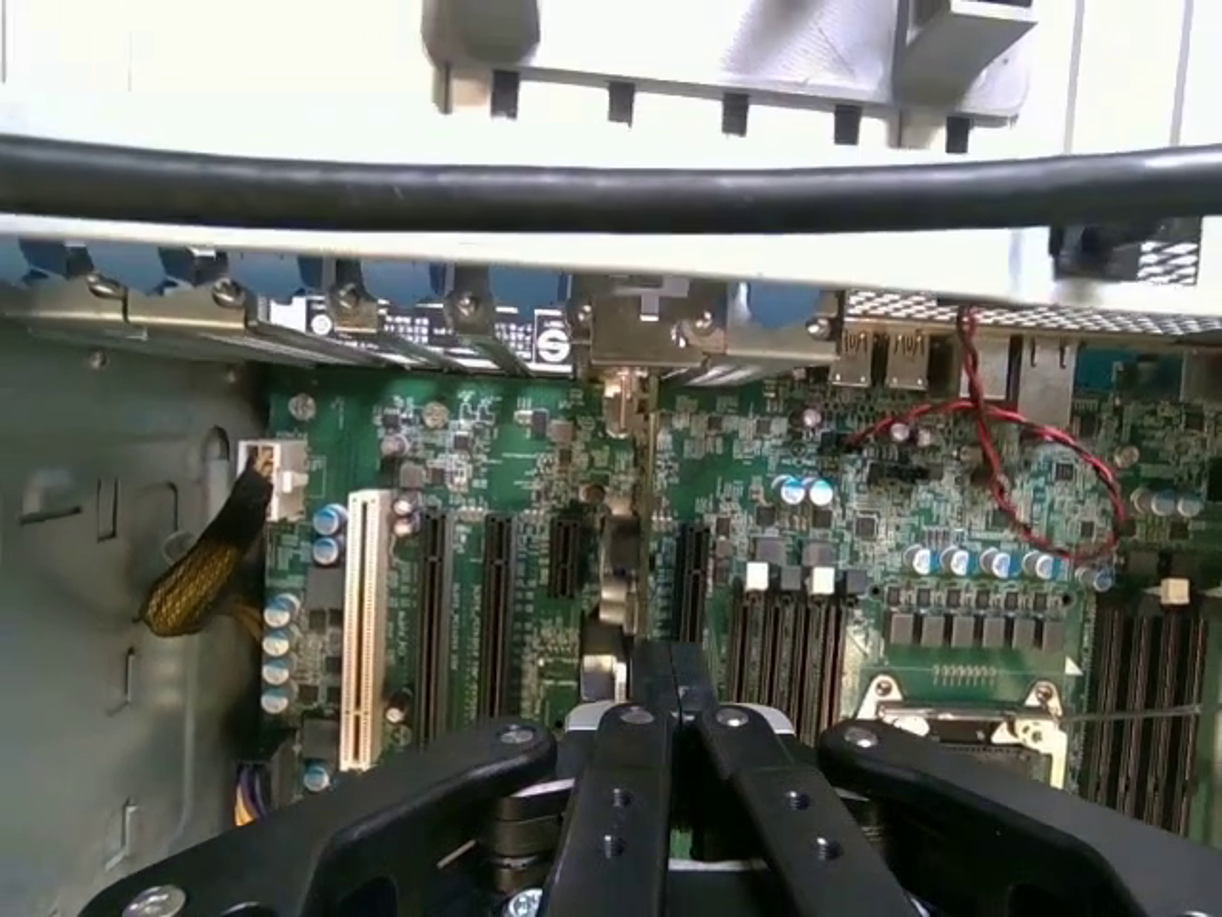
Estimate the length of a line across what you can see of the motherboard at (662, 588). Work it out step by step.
Physical size ≈ 30.4 cm
Edge pixels: (267, 571), (1198, 611)
Size in pixels = √((1198 - 267)² + (611 - 571)²) = 932 px
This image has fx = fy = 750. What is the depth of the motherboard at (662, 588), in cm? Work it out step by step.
Depth = focal length × physical size / size in pixels = 750 × 30.4 / 932 = 24.5 cm
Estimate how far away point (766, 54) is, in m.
0.25
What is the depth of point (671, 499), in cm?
24.4
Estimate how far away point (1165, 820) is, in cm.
25.7
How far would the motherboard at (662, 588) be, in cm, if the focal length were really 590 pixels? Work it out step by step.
Depth = focal length × physical size / size in pixels = 590 × 30.4 / 932 = 19.2 cm
